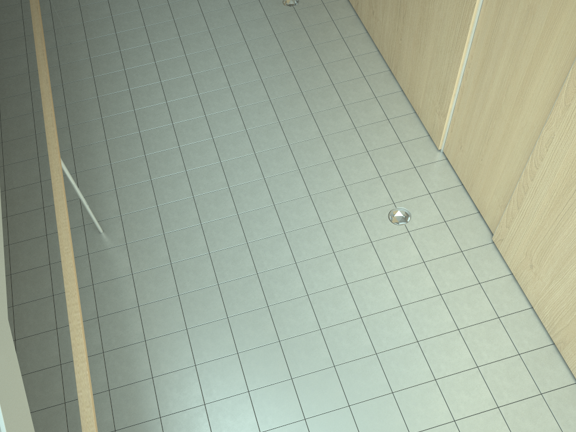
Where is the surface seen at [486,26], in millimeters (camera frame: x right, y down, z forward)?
(1345, -1224, 3927)

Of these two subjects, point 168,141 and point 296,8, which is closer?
point 168,141

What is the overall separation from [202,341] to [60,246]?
3.78 ft

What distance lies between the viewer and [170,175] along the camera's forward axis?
192 inches

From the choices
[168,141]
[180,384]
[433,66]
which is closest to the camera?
[180,384]

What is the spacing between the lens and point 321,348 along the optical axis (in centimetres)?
362

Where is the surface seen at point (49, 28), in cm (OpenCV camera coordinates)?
(-263, -197, 647)

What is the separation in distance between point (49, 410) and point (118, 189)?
2098mm

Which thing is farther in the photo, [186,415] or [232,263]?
[232,263]

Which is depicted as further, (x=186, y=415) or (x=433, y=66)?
(x=433, y=66)

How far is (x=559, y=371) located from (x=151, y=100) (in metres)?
4.47

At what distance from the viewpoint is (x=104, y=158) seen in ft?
16.6

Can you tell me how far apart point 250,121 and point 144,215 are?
1413 millimetres

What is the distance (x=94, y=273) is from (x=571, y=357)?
3.67 m

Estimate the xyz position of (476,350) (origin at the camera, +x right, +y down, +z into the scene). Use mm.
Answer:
(1364, 940, 3528)

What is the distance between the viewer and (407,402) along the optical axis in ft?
10.8

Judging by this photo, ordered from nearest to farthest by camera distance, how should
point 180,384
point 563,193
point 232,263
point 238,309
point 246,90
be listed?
point 563,193, point 180,384, point 238,309, point 232,263, point 246,90

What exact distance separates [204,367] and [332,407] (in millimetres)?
986

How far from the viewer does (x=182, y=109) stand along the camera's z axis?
5444mm

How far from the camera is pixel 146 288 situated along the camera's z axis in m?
4.06

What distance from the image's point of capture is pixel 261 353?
3.62 m

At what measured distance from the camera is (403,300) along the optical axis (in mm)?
3848

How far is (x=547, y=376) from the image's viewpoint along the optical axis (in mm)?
3364
